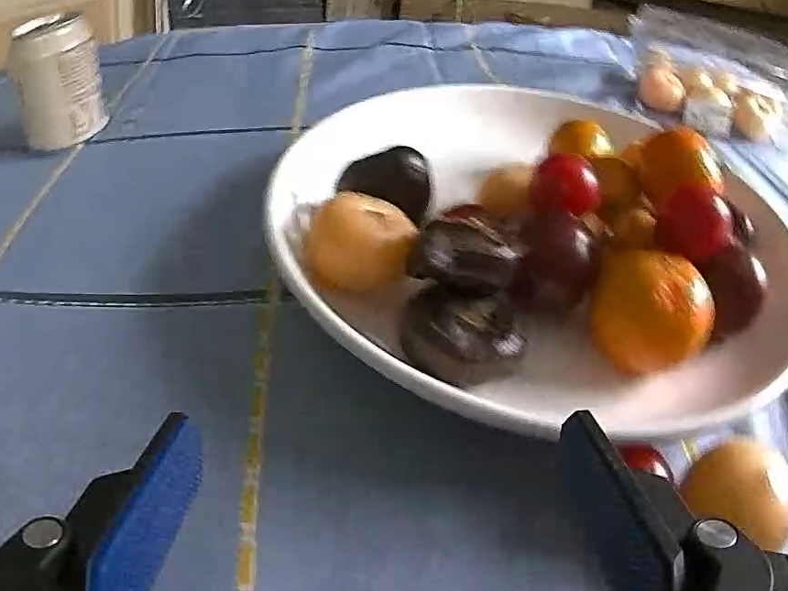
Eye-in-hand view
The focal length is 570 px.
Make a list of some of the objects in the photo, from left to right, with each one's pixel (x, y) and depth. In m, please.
1. beige can: [53, 60]; 0.306 m
2. brown egg: [355, 242]; 0.208 m
3. brown egg: [504, 191]; 0.251 m
4. red cherry tomato: [567, 182]; 0.219 m
5. orange fruit: [587, 138]; 0.282 m
6. orange fruit: [619, 186]; 0.250 m
7. orange fruit: [634, 227]; 0.223 m
8. red cherry tomato: [642, 458]; 0.153 m
9. orange fruit: [651, 311]; 0.179 m
10. orange fruit: [670, 159]; 0.229 m
11. red cherry tomato: [695, 224]; 0.190 m

